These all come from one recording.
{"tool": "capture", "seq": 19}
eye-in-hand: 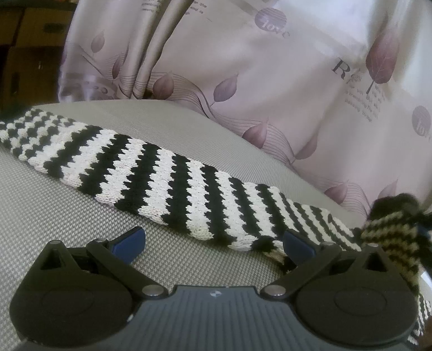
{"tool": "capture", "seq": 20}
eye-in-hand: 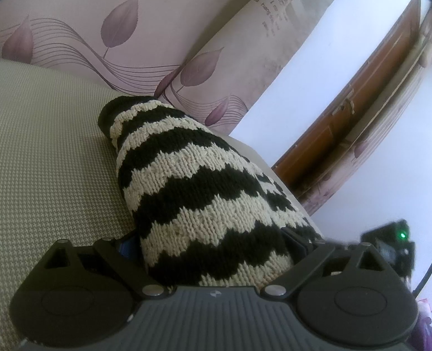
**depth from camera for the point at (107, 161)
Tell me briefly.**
Roughly 18.0 cm from the viewpoint.

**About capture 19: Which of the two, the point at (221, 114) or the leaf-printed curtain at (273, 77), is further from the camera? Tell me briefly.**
Looks like the point at (221, 114).

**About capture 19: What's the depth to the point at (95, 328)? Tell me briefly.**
About 3.8 cm from the camera.

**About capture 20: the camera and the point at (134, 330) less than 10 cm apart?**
yes

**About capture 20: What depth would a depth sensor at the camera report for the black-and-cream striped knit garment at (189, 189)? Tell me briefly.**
I'd say 10.1 cm.

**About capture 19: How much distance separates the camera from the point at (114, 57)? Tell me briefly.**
54.7 cm from the camera.

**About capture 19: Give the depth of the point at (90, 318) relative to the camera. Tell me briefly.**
It's about 4.1 cm away.

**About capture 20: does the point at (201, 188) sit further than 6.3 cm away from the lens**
yes

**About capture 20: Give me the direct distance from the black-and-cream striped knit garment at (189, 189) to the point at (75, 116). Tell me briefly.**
About 18.1 cm.

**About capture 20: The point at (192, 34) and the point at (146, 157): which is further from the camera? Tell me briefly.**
My answer is the point at (192, 34).

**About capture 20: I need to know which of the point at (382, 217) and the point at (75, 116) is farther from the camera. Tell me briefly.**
The point at (382, 217) sits farther back.

